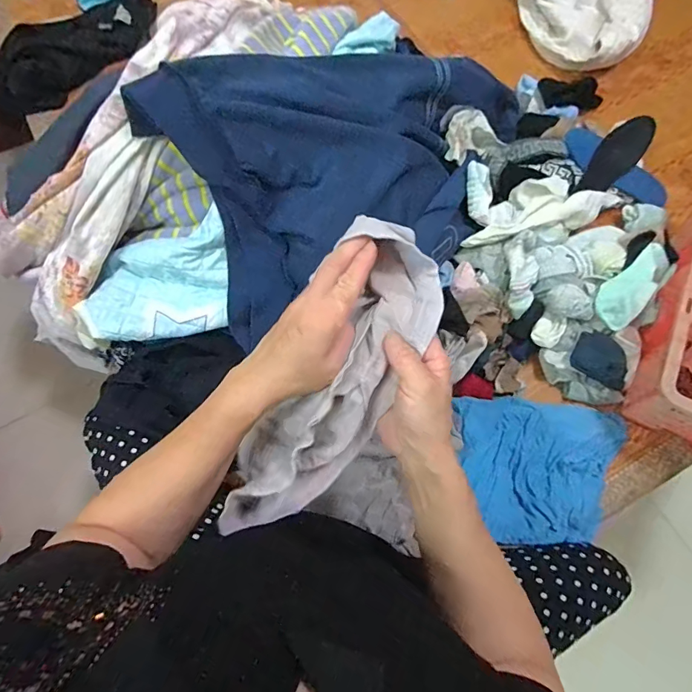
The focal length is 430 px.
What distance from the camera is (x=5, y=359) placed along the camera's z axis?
113.5 cm

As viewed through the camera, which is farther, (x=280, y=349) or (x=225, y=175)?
(x=225, y=175)

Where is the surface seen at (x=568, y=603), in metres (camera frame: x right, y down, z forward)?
(0.285, 0.329, 0.549)

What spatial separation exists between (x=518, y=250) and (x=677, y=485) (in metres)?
0.940

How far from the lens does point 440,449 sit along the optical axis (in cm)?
36.1

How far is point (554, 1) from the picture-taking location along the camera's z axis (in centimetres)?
101.2

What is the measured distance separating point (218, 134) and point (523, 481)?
657 mm

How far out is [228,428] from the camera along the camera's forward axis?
35.6 cm

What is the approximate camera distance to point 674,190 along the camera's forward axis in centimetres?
87.8

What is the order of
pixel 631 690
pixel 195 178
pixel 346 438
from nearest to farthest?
pixel 346 438, pixel 195 178, pixel 631 690

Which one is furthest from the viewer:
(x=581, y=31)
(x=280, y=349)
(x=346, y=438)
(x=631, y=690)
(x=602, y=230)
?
(x=631, y=690)

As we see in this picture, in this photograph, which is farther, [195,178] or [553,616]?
[195,178]

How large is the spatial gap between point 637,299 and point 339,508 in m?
0.585

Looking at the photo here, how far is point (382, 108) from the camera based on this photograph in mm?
660

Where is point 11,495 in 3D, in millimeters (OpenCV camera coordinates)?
(-886, 395, 1138)

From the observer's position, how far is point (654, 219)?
798 millimetres

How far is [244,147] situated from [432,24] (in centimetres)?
77.2

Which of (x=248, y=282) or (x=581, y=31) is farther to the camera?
(x=581, y=31)

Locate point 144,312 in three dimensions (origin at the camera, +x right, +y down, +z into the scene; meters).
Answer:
(-0.310, -0.052, 0.661)

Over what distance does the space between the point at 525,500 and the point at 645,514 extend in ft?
2.855

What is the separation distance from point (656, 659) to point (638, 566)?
22.1 cm

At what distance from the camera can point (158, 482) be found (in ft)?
1.184

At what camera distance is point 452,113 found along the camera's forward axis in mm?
785
